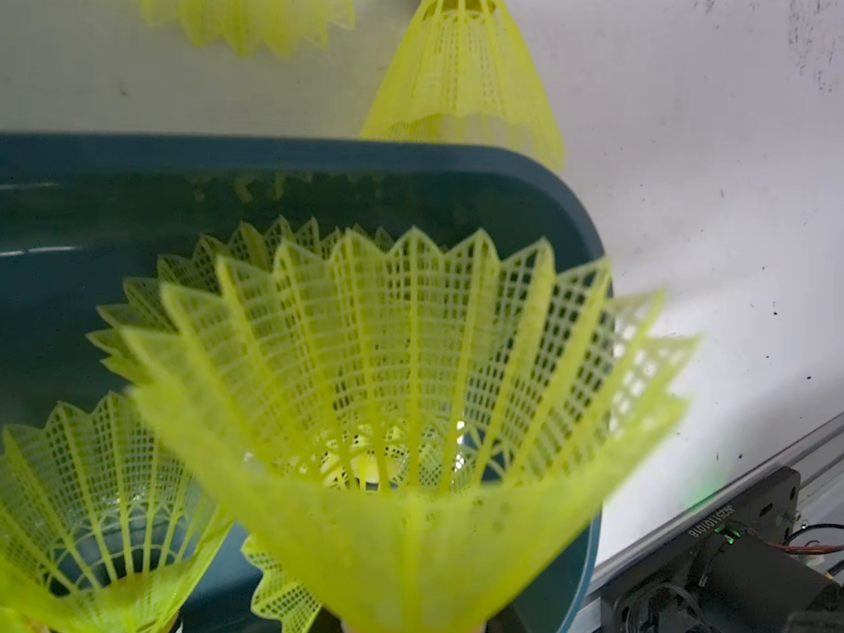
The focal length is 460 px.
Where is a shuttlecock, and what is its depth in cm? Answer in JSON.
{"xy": [89, 535], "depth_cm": 13.3}
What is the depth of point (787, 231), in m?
0.288
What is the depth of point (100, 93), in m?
0.122
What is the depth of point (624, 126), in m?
0.208
